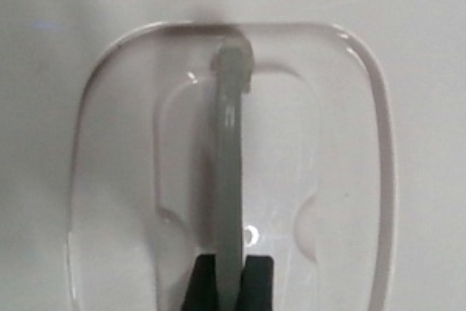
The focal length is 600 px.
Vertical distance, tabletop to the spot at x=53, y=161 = 0.0 cm
